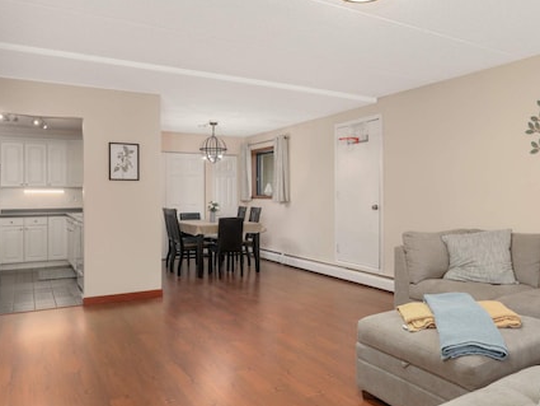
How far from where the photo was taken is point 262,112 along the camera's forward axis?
6.46 m

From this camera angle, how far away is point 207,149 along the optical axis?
7633mm

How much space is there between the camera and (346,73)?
4.40 metres

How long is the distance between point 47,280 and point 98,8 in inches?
188

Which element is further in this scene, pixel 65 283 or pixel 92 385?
pixel 65 283

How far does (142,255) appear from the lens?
17.7 feet

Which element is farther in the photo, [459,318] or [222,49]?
[222,49]

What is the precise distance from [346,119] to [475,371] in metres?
4.62

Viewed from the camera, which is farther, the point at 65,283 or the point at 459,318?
the point at 65,283

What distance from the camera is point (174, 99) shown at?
5.71 metres

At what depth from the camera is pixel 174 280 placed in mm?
6454

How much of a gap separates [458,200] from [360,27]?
7.25ft

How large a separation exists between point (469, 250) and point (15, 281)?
5.83 metres

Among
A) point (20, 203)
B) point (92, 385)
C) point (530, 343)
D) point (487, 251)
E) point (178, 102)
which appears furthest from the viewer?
point (20, 203)

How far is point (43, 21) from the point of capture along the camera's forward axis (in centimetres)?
320

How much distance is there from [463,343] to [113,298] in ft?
13.4

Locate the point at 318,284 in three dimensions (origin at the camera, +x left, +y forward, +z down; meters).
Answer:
(-0.64, 6.01, 1.07)

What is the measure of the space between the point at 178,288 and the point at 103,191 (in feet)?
5.05

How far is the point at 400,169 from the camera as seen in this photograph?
5250 millimetres

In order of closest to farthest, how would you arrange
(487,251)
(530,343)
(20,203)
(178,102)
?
(530,343) → (487,251) → (178,102) → (20,203)

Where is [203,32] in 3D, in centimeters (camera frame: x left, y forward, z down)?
(46, 334, -122)

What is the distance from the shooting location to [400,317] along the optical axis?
262 centimetres

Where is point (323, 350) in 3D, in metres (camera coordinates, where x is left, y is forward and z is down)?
(-0.41, 3.49, 1.12)
